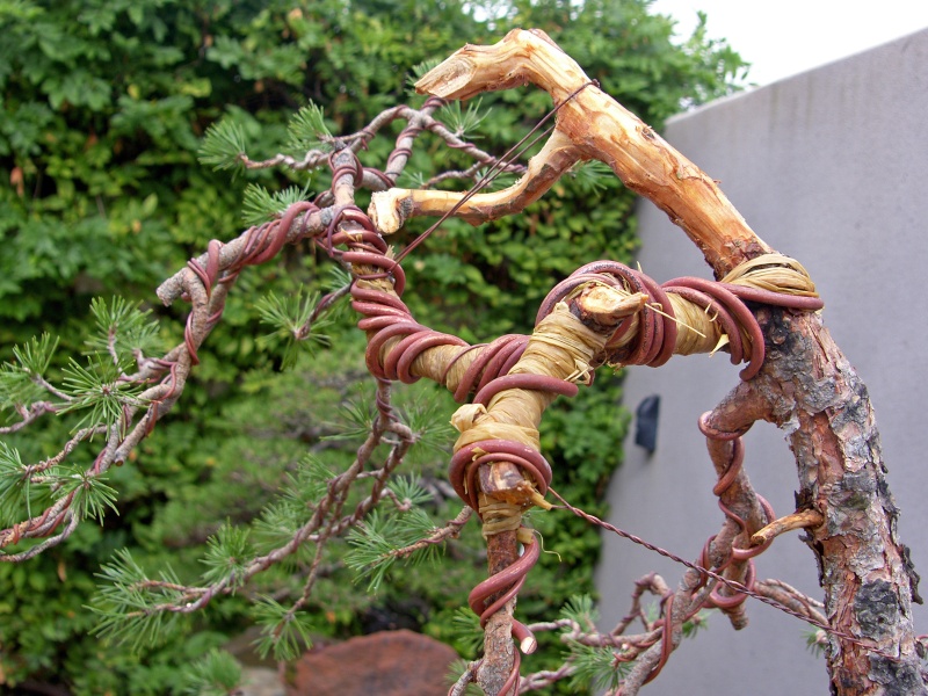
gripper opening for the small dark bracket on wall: 0.8 inches
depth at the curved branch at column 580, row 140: 21.1 inches
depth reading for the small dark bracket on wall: 45.8 inches
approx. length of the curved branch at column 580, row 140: 6.7 inches
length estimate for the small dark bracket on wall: 2.2 inches
